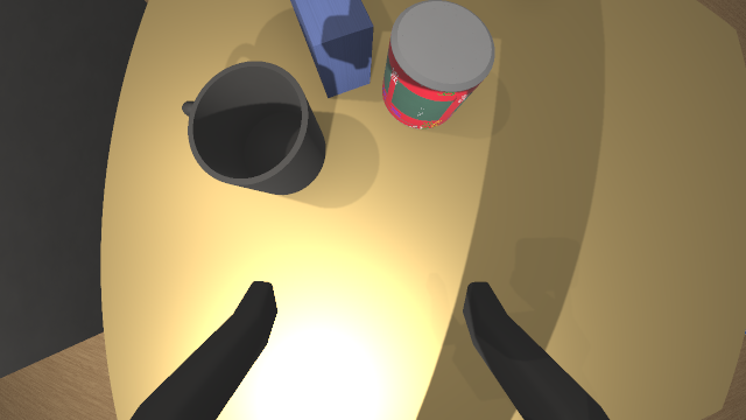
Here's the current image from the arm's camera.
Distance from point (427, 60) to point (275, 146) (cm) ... 16.7
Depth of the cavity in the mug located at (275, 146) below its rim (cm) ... 10.7
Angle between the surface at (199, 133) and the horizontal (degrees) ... 90
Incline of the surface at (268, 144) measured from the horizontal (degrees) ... 0
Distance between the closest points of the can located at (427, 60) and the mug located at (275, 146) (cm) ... 6.4
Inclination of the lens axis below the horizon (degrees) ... 88
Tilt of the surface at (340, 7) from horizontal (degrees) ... 0
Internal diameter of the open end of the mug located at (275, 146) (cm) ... 7.5
